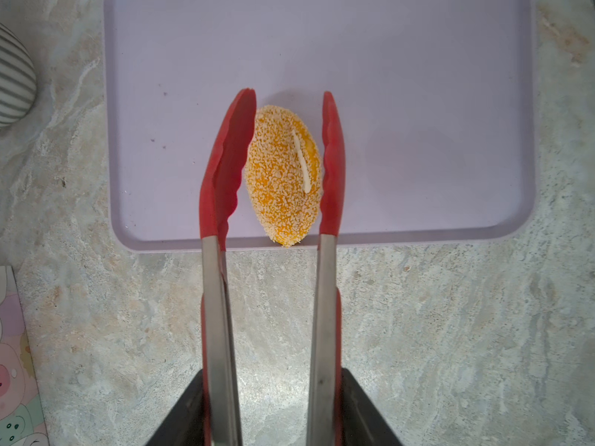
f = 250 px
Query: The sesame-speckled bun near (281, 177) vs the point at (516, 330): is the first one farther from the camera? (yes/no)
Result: No
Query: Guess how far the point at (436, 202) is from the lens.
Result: Around 9.2 in.
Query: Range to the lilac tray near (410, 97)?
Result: The depth is 9.4 in.
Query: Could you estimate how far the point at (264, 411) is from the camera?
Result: It's 9.1 in away.
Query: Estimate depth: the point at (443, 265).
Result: I'd say 9.1 in.
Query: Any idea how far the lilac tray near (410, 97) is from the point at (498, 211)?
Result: Straight line: 4.6 in.
